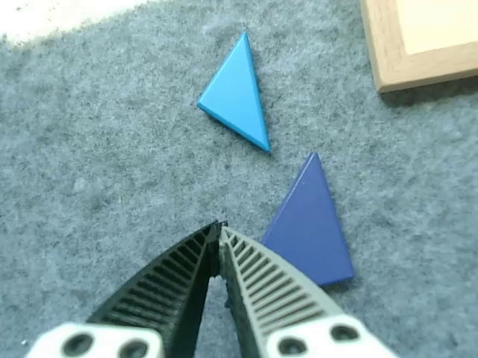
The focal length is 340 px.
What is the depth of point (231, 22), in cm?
14.0
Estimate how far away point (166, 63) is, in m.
0.144
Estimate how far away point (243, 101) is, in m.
0.127
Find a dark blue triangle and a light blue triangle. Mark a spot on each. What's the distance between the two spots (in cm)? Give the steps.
Dark blue triangle: at (307, 223), depth: about 12.0 cm
Light blue triangle: at (235, 92), depth: about 12.8 cm
Gap in the image plane: about 5.5 cm
Depth gap = 12.8 - 12.0 = 0.8 cm
Straight-line distance = sqrt(gap in the image plane^2 + depth gap^2) = sqrt(5.5^2 + 0.8^2) = 5.6 cm
